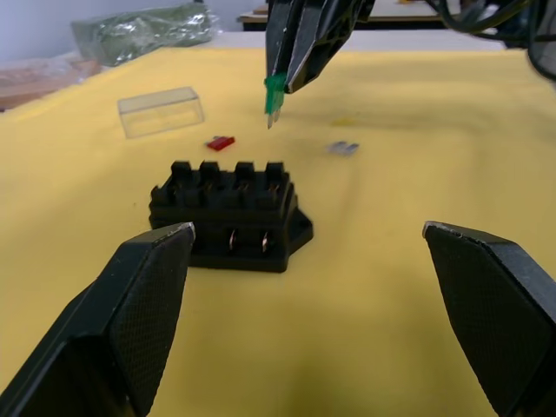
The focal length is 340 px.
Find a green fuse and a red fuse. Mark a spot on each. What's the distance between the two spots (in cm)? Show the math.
Green fuse: pixel (274, 82), depth ≈ 13.2 cm
Red fuse: pixel (221, 142), depth ≈ 26.0 cm
Offset in the image plane ≈ 4.1 cm
Depth offset = 26.0 − 13.2 = 12.8 cm
Distance = √(offset in the image plane² + depth offset²) = √(4.1² + 12.8²) = 13.4 cm
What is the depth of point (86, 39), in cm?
57.2
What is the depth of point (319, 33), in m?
0.134
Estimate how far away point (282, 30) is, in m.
0.136
